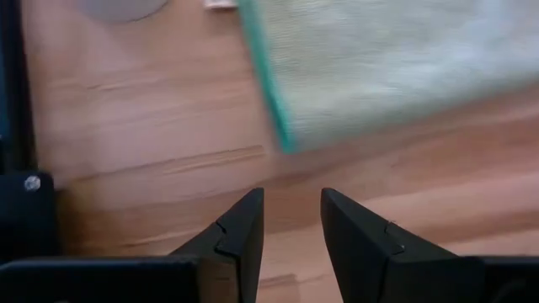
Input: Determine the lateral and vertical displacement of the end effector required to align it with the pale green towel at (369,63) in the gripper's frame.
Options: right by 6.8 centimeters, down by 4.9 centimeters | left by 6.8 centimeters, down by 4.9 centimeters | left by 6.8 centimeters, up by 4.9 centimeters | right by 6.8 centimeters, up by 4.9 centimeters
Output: right by 6.8 centimeters, up by 4.9 centimeters
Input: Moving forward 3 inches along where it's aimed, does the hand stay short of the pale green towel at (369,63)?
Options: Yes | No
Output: Yes
